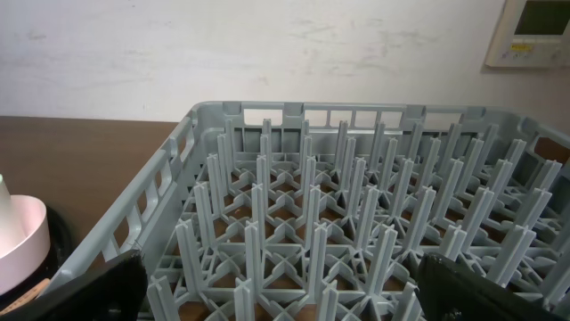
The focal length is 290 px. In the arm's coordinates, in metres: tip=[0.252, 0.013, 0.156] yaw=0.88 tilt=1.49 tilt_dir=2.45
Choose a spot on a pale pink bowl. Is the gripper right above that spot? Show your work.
Pale pink bowl: pixel (22, 259)
Going straight down, the gripper lands: below the image
Error right in the image ≈ -0.242 m
Error up in the image ≈ 0.120 m
Image right, in the arm's axes = (cos(yaw), sin(yaw)) = (cos(0.88), sin(0.88)) = (0.637, 0.771)
Image up, in the arm's axes = (-sin(yaw), cos(yaw)) = (-0.771, 0.637)
Move = error right × image right + error up × image up = -0.242 × (0.637, 0.771) + 0.120 × (-0.771, 0.637) = (-0.247, -0.110) m
New position = tip + move = (0.252, 0.013) + (-0.247, -0.110) = (0.005, -0.097) m
Length of the move = √((-0.247)² + (-0.110)²) = 0.270 m
Lined up (within 0.02 m)? 0.270 ≥ 0.02, so no
